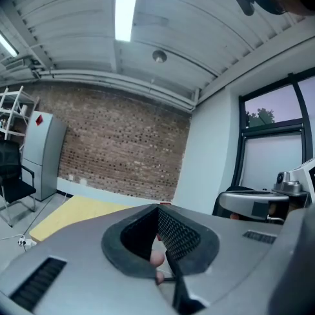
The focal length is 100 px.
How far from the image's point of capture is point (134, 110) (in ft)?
6.10

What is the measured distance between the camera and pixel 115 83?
1.54 meters

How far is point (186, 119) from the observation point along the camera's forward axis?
2.17 m

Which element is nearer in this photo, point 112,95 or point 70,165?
point 70,165

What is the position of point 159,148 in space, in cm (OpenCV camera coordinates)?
(4.7, -19.6, 202.3)

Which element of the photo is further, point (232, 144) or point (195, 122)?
point (195, 122)

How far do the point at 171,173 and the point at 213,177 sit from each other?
986 millimetres

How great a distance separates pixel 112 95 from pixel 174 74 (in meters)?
1.29

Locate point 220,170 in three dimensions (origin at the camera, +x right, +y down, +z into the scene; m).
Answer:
(0.825, 0.166, 1.152)

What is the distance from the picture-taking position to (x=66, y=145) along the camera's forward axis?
4.973ft

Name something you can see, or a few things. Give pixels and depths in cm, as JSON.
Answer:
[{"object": "table", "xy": [74, 214], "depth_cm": 46.4}]

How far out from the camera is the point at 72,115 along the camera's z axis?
1516mm

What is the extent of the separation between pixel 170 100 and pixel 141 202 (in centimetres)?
218.9

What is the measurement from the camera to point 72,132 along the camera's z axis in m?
1.54

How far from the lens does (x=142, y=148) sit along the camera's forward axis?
1.93 meters

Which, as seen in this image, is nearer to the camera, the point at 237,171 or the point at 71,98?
the point at 237,171

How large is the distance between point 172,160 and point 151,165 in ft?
1.56

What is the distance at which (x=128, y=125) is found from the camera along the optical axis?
6.037 feet
